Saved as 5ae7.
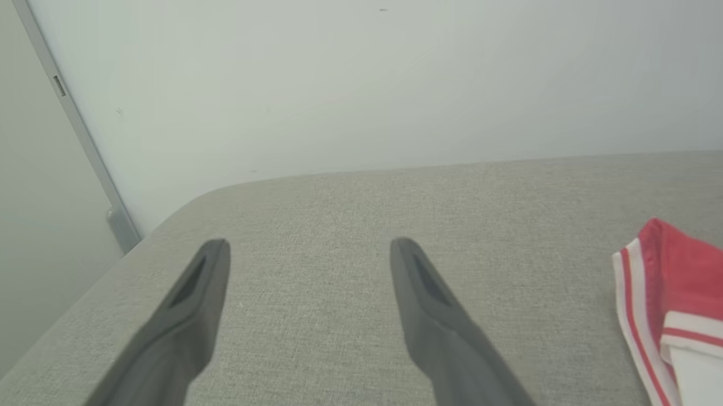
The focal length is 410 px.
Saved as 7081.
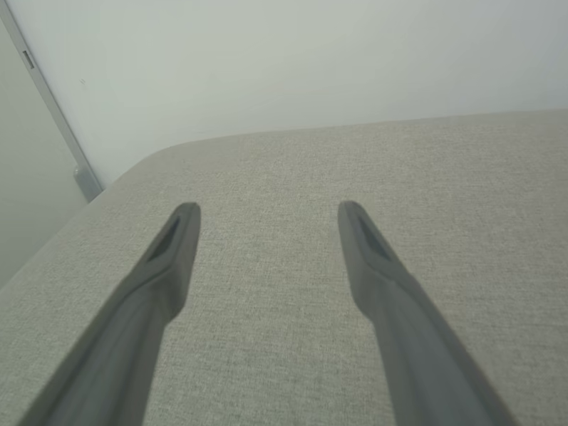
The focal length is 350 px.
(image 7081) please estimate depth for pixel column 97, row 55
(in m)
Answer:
Approximately 0.69 m.
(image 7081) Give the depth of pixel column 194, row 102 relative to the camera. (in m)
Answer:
Maybe 0.71 m.
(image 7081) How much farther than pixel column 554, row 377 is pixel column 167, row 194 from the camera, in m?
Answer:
0.23 m farther.
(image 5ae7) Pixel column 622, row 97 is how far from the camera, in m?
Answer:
Roughly 0.59 m from the viewpoint.
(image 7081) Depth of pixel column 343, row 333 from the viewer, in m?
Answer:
Somewhere near 0.22 m.
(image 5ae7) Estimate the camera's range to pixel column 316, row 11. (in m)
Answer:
Maybe 0.60 m.
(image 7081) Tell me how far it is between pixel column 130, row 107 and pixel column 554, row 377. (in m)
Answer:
Roughly 0.82 m.
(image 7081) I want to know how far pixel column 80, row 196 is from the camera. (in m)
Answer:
Close to 0.88 m.
